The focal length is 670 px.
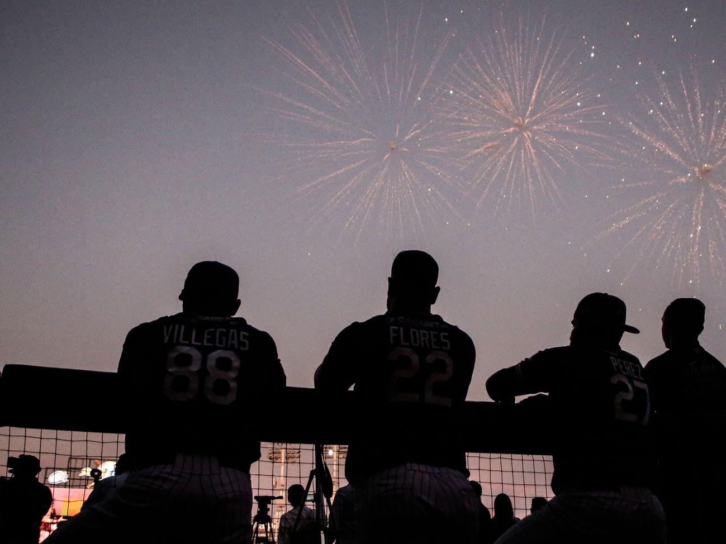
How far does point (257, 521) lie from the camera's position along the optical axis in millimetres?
11003

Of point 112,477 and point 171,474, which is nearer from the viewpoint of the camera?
point 171,474

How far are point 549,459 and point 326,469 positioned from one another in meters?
1.53

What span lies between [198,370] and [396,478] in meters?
1.07

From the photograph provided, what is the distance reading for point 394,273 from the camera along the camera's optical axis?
3750mm

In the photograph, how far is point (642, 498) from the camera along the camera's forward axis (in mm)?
3430

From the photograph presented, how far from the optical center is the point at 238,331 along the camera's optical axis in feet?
11.4

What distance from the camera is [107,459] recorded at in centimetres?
620

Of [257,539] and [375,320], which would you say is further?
[257,539]

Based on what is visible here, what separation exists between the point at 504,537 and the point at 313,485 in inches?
78.6

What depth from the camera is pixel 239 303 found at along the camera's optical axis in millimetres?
3815

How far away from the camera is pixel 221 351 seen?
336 centimetres

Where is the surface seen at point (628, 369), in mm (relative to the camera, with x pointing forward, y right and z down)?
(3799, 1566, 576)

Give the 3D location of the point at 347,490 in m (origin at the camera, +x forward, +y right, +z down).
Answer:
(7.23, -0.17, 2.37)

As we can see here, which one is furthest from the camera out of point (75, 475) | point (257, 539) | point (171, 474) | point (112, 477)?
point (257, 539)

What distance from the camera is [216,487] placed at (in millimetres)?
3100

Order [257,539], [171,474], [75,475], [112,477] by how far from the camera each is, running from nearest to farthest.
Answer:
[171,474] → [112,477] → [75,475] → [257,539]

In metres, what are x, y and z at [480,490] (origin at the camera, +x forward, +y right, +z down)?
(9.50, 1.70, 3.18)

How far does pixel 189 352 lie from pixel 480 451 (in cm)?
177

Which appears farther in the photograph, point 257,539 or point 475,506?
point 257,539

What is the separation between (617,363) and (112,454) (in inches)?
167

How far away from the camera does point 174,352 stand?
3309mm

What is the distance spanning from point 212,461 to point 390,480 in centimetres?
83
